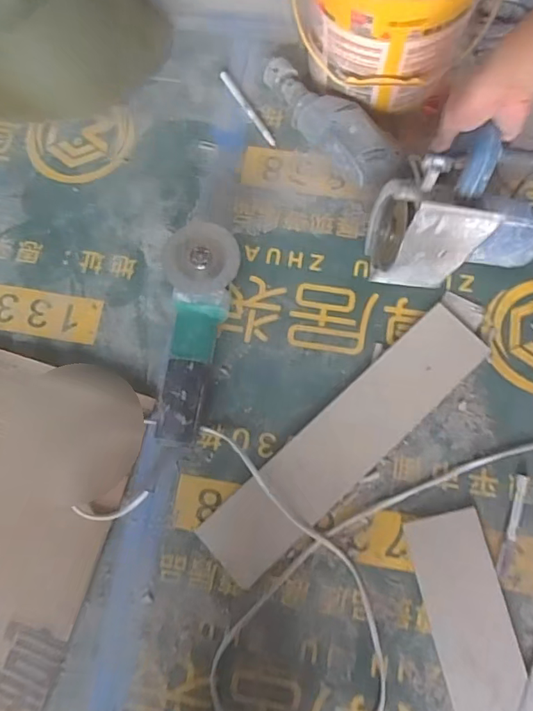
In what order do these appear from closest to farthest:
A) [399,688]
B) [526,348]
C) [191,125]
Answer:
[399,688], [526,348], [191,125]

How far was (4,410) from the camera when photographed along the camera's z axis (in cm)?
67.3

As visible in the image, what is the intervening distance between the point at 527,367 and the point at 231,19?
0.71 meters

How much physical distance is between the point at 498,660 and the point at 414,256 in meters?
0.48

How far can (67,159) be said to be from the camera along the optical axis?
0.77m

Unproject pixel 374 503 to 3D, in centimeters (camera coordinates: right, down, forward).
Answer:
(13.6, 18.6, 63.9)

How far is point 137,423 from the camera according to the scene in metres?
0.67

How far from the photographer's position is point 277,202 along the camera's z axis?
0.75 metres

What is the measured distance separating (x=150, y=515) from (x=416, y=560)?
1.096 ft

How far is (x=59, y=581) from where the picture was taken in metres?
0.62

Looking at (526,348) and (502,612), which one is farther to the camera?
(526,348)

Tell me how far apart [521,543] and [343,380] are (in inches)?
11.43

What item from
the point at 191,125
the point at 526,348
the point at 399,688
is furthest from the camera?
the point at 191,125

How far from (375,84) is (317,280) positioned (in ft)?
0.89

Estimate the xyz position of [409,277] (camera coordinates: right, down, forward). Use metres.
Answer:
(0.192, -0.104, 0.681)

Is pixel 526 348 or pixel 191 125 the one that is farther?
pixel 191 125

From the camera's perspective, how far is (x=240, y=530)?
63.3 centimetres

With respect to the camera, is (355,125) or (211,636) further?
(355,125)

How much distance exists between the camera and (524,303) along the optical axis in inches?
27.32

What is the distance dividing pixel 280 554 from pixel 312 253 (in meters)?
0.41

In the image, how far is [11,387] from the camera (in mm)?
677

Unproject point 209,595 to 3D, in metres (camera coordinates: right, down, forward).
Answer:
(-0.070, 0.295, 0.624)

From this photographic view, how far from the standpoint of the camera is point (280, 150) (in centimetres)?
76.0
